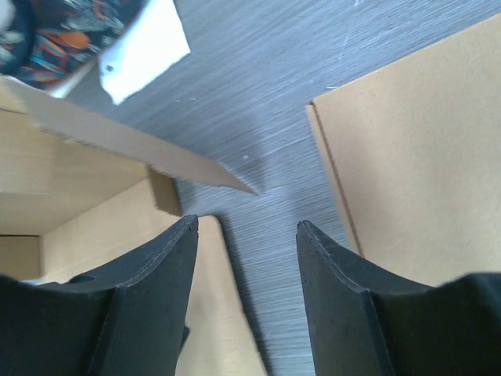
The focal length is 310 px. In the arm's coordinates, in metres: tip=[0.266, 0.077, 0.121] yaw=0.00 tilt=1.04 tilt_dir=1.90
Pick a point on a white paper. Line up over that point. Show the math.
White paper: pixel (153, 43)
Spot straight below the gripper: (314, 220)
Error right in the image ≈ -0.180 m
Error up in the image ≈ 0.195 m
Image right, in the arm's axes = (cos(yaw), sin(yaw)) = (cos(0.00), sin(0.00)) = (1.000, 0.000)
Image up, in the arm's axes = (-sin(yaw), cos(yaw)) = (0.000, 1.000)
Move = error right · image right + error up · image up = -0.180 · (1.000, 0.000) + 0.195 · (0.000, 1.000) = (-0.180, 0.195) m
Goal = tip + move = (0.266, 0.077) + (-0.180, 0.195) = (0.086, 0.272) m
Length of the move = √((-0.180)² + 0.195²) = 0.265 m
Lined up already (within 0.02 m)? 0.265 ≥ 0.02, so no
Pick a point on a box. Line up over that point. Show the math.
Box: pixel (408, 135)
Spot straight below the gripper: (314, 220)
Error right in the image ≈ 0.072 m
Error up in the image ≈ 0.048 m
Image right, in the arm's axes = (cos(yaw), sin(yaw)) = (cos(0.00), sin(0.00)) = (1.000, 0.000)
Image up, in the arm's axes = (-sin(yaw), cos(yaw)) = (0.000, 1.000)
Move = error right · image right + error up · image up = 0.072 · (1.000, 0.000) + 0.048 · (0.000, 1.000) = (0.072, 0.048) m
Goal = tip + move = (0.266, 0.077) + (0.072, 0.048) = (0.338, 0.125) m
Length of the move = √(0.072² + 0.048²) = 0.087 m
Lined up already (within 0.02 m)? 0.087 ≥ 0.02, so no
